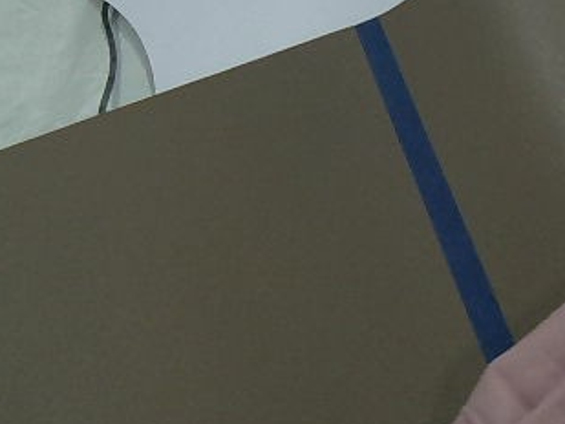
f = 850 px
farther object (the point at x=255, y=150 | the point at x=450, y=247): The point at x=255, y=150
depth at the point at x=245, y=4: 0.504 metres
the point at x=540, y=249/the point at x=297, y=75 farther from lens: The point at x=297, y=75
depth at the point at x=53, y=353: 0.295 metres
